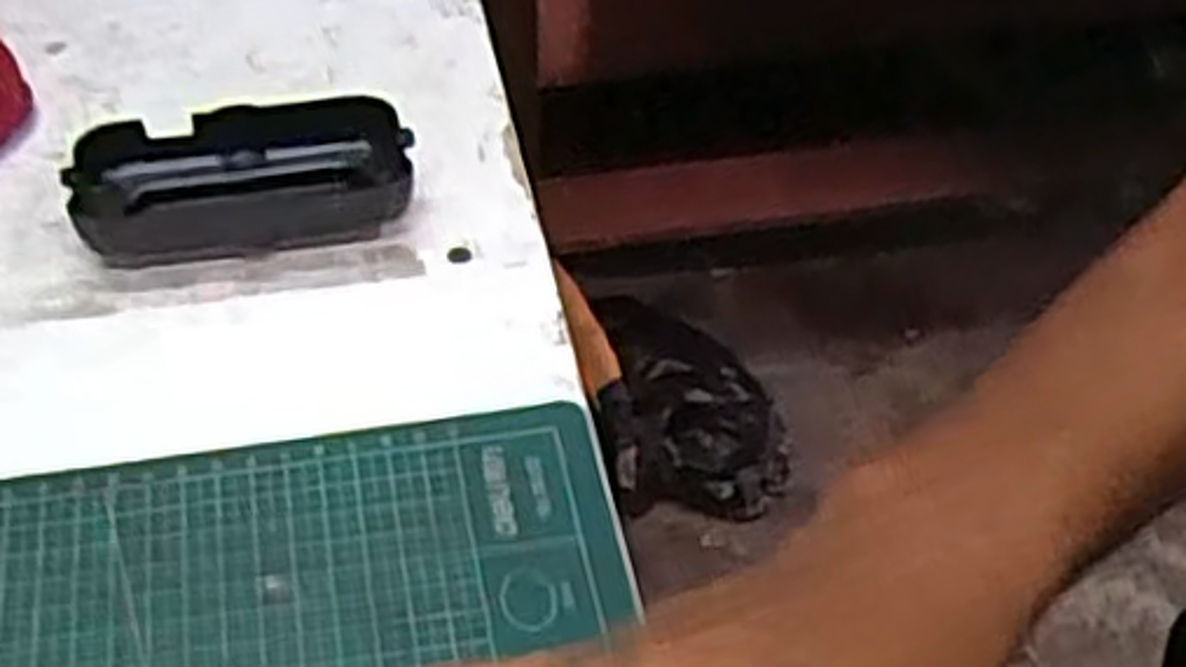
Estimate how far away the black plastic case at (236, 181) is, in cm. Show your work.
Opposite edges: (65, 201), (412, 161)
True span ≈ 12.0 cm
Span in pixels = sqrt((412 - 65)^2 + (201 - 161)^2) = 349 px
Focal length ≈ 1420 px
Distance from the camera = focal length * true span / span in pixels = 1420 * 12.0 / 349 = 48.8 cm
